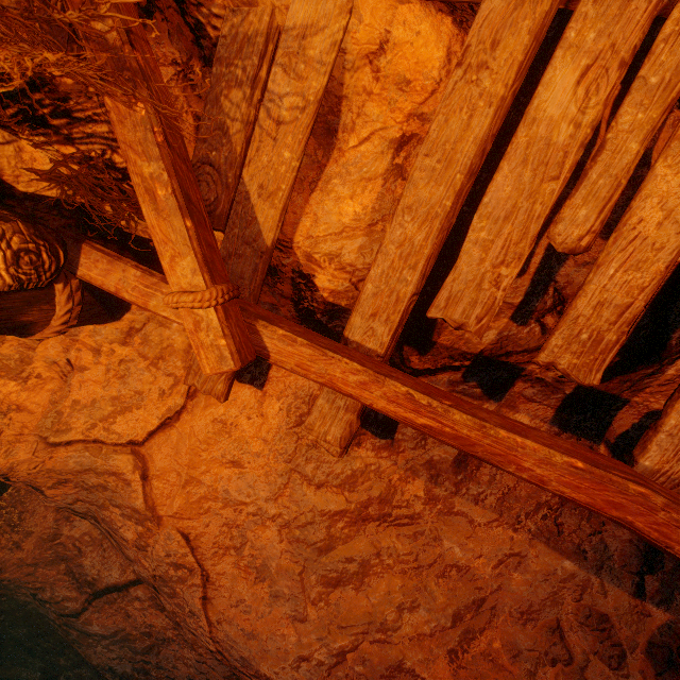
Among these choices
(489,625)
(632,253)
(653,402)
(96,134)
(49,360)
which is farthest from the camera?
(49,360)

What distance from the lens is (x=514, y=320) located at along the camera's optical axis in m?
1.74

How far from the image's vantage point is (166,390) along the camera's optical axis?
7.27 ft

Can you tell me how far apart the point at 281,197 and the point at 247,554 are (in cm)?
230

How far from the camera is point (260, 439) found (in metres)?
2.15

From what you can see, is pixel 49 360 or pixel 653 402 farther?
pixel 49 360

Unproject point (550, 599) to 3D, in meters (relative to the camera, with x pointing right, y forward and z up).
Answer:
(1.26, 2.04, -1.56)

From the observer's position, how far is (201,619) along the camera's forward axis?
2.47 metres

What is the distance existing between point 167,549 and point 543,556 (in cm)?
249

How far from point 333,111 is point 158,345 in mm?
1683

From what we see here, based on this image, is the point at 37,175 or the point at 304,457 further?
the point at 304,457

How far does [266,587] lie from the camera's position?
7.64 feet

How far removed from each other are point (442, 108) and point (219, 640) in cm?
349

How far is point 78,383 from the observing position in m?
2.30

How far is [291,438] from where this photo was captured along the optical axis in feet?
7.01

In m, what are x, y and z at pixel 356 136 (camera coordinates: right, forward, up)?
(0.08, 1.60, 0.96)

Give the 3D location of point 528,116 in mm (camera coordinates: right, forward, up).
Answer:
(698, 1258, 827)

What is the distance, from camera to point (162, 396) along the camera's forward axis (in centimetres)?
222

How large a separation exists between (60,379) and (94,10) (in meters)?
2.11

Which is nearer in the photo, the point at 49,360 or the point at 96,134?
the point at 96,134

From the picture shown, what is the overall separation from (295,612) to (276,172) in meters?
2.68

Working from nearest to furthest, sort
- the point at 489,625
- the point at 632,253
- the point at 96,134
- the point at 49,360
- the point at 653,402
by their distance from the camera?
the point at 632,253 < the point at 96,134 < the point at 653,402 < the point at 489,625 < the point at 49,360

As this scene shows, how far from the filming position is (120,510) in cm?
244
